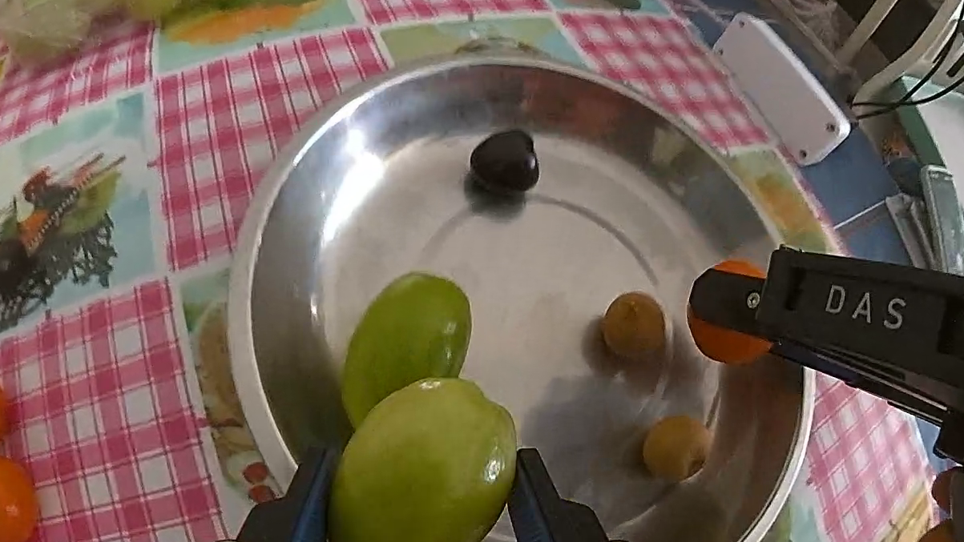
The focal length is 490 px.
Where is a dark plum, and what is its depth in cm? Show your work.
Position in the image: (504, 161)
Opposite edges: (471, 170), (536, 157)
Span in the image = √((536 − 471)² + (170 − 157)²) = 66 px
Physical span ≈ 2.7 cm
Depth = focal length × physical span ÷ span in the image = 490 × 2.7 ÷ 66 = 20.0 cm
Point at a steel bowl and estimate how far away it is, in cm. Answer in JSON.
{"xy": [256, 263], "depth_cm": 14.9}
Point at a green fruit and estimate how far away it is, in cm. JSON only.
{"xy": [420, 511], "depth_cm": 9.5}
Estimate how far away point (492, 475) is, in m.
0.10
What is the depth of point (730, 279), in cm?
13.8
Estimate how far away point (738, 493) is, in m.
0.15
